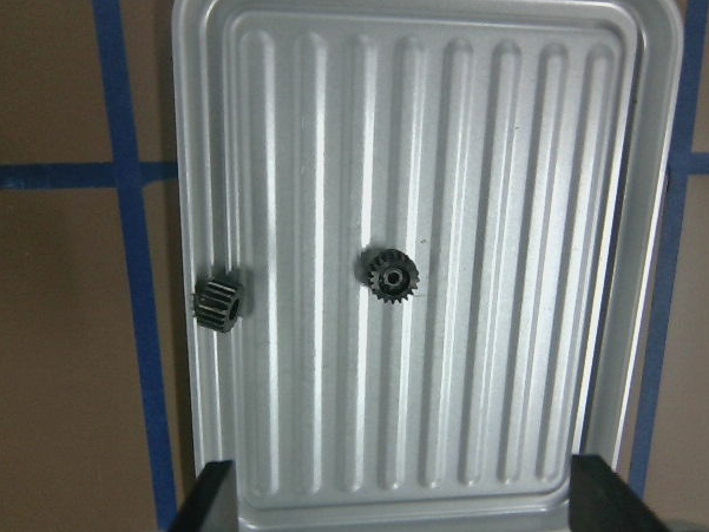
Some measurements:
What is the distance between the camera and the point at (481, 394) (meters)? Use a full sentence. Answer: The point at (481, 394) appears at a camera distance of 0.262 m.
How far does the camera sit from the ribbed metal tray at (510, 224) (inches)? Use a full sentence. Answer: In this image, the depth of the ribbed metal tray at (510, 224) is roughly 9.6 in.
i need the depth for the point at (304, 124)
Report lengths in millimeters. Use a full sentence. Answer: From the viewpoint of this photo, the point at (304, 124) is 224 mm away.
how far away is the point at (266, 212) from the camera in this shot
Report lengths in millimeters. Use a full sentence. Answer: The point at (266, 212) is at a depth of 231 mm.
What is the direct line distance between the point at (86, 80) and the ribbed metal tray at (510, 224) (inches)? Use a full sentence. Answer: The actual distance between the point at (86, 80) and the ribbed metal tray at (510, 224) is close to 7.2 in.
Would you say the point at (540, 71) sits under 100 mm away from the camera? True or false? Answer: false
